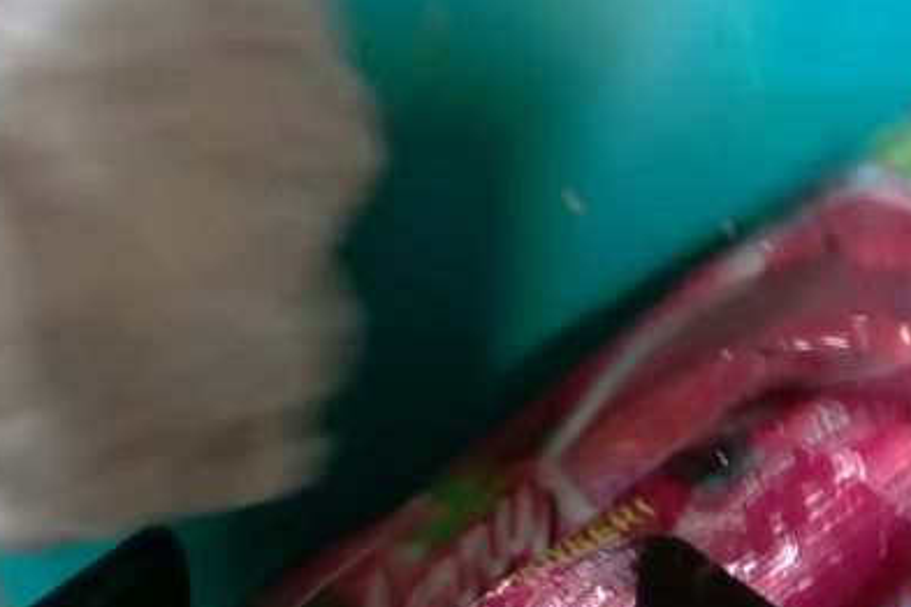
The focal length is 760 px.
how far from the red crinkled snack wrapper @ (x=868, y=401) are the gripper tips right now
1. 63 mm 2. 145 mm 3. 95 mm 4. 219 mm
1
